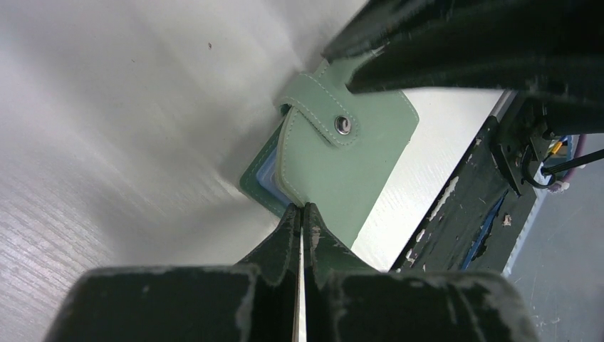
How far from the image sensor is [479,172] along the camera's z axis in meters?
0.259

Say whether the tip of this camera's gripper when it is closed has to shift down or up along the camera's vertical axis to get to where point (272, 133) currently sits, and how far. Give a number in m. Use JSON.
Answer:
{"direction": "up", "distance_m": 0.038}

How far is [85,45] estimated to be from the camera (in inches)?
4.46

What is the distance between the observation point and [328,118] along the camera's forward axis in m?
0.150

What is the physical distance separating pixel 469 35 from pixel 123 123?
129mm

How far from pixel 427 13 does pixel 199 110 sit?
0.318 ft

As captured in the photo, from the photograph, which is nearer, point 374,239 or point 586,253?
point 374,239

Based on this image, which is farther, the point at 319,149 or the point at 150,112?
the point at 319,149

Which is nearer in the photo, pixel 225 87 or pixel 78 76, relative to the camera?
pixel 78 76

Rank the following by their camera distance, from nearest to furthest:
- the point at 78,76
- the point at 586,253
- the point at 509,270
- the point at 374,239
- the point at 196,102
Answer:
the point at 78,76 → the point at 196,102 → the point at 374,239 → the point at 509,270 → the point at 586,253

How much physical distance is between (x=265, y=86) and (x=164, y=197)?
70mm

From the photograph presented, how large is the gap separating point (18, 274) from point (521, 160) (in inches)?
13.80

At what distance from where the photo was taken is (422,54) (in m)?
0.112

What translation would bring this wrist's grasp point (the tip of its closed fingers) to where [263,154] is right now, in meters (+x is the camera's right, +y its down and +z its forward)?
(-0.019, -0.027, -0.002)

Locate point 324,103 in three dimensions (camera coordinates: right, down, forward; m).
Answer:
(0.009, -0.033, 0.150)

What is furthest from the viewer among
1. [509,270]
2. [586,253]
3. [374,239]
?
[586,253]

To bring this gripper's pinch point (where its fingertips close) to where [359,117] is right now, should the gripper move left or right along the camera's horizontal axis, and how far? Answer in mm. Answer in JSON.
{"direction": "right", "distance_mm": 30}

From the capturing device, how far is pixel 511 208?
11.24 inches

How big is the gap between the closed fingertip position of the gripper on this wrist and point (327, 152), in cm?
3.1

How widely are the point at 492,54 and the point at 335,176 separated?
3.32 inches

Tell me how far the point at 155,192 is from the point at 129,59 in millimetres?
54

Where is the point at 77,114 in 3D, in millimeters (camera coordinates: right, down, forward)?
(-85, -21, 112)

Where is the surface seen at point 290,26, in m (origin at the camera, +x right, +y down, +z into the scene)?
(-0.008, -0.076, 0.160)

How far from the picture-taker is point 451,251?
0.239 m

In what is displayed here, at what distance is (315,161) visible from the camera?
0.148 meters

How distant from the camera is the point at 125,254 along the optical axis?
4.81 inches

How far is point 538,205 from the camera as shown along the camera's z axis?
319 mm
